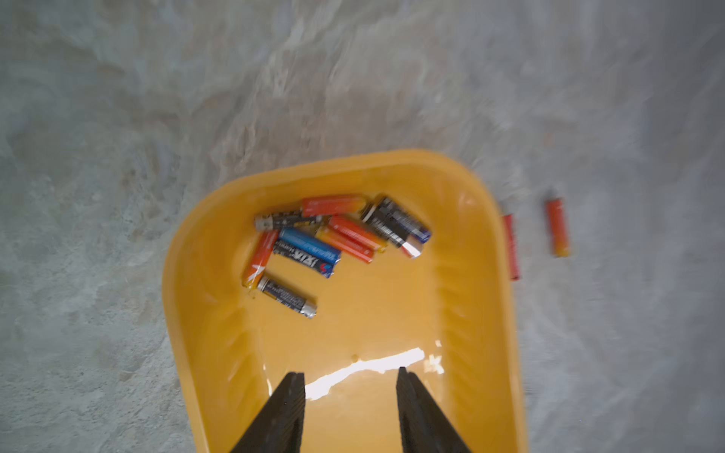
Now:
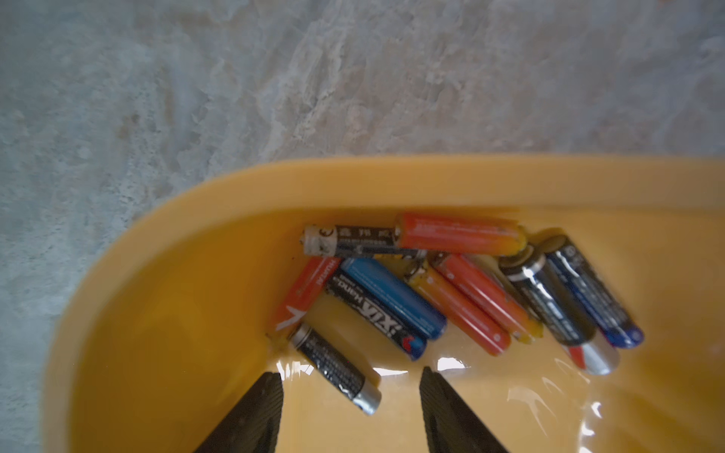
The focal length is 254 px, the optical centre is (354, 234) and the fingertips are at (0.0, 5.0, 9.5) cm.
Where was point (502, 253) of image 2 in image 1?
[357, 209]
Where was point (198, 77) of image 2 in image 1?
[172, 146]
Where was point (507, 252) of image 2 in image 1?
[359, 208]
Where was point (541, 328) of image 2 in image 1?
[386, 242]
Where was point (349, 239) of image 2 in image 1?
[278, 217]
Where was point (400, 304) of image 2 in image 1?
[315, 246]
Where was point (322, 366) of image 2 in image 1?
[279, 297]
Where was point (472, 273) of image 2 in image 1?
[345, 223]
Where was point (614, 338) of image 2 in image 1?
[419, 237]
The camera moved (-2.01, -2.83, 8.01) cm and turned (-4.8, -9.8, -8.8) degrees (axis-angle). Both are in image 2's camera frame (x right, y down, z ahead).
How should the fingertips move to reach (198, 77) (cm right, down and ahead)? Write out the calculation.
Match in image 1: (172, 146)
Lens distortion: small
With the camera's turn undone = (172, 146) rotated by (4.8, 9.8, 8.8) degrees = (242, 109)
Disparity in x = 242 − 198 = 44 px
Pixels from centre = 242 − 354 = -112 px
Depth = (focal length × move right − pixels from centre × move ahead) / disparity = (254 × (-2.01) − (-112) × 8.01) / 44 = (-510.54 − (-897.12)) / 44 = 386.58 / 44 = 8.8 cm
Right of the camera ≈ -5.4 cm
Down from the camera ≈ -5.1 cm
Offset = (right, down, depth) − fingertips = (-5.4, -5.1, 8.8) − (0.0, 5.0, 9.5) = (-5.4, -10.1, -0.7) cm
Would the fingertips close on that exact spot? no
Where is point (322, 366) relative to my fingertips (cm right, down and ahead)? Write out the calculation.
Match in image 1: (279, 297)
Lens distortion: small
With the camera's turn undone = (279, 297) rotated by (4.8, 9.8, 8.8) degrees = (318, 265)
Disparity in y = 265 − 366 = -101 px
Pixels from centre = 265 − 234 = 31 px
Depth = (focal length × move down − pixels from centre × move ahead) / disparity = (254 × (-2.83) − 31 × 8.01) / (-101) = (-718.82 − 248.31) / (-101) = -967.13 / (-101) = 9.6 cm
Right of the camera ≈ -1.2 cm
Down from the camera ≈ 4.7 cm
Offset = (right, down, depth) − fingertips = (-1.2, 4.7, 9.6) − (0.0, 5.0, 9.5) = (-1.2, -0.3, 0.1) cm
Would the fingertips close on that exact spot? yes
